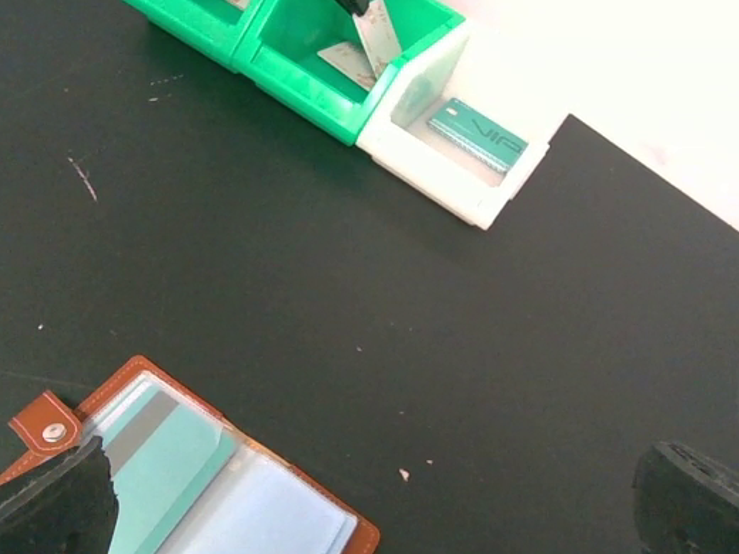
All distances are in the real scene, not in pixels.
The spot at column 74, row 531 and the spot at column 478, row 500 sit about 26.3 cm from each other.
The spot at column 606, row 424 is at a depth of 36.9 cm.
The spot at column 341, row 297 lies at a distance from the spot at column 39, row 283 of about 17.8 cm.
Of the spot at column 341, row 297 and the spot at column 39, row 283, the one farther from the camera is the spot at column 341, row 297.
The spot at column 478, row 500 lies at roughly 30.7 cm from the camera.
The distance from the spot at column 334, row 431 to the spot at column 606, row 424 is 18.7 cm.
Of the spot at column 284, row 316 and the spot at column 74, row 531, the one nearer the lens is the spot at column 74, row 531.
